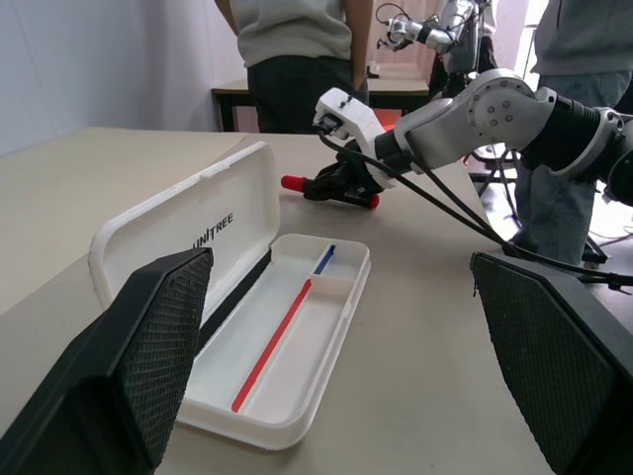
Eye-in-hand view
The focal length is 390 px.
Checking the surface at (582,452) against the surface at (237,34), the one with less depth is the surface at (582,452).
Comparing the surface at (341,297) with the surface at (574,298), the object at greater depth is the surface at (341,297).
The depth of the surface at (149,349) is 0.06 metres.
The depth of the surface at (144,359) is 0.06 metres.
Seen from the camera, the surface at (317,298) lies at a depth of 0.29 metres.
The surface at (237,34) and the surface at (144,359) sit about 1.05 metres from each other.
